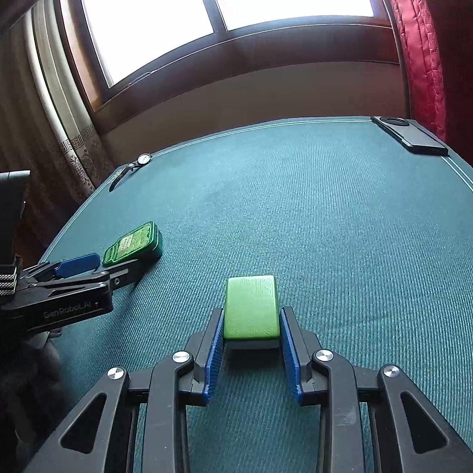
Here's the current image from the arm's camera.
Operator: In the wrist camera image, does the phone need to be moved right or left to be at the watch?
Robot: left
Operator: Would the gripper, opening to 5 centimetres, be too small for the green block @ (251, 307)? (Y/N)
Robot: N
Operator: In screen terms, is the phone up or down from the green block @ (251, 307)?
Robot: up
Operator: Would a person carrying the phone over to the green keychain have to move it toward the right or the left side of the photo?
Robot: left
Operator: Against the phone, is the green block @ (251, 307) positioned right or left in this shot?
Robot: left
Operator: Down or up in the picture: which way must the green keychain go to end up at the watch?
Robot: up
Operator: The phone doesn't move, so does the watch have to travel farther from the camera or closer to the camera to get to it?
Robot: closer
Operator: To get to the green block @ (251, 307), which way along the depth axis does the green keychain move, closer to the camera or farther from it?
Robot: closer
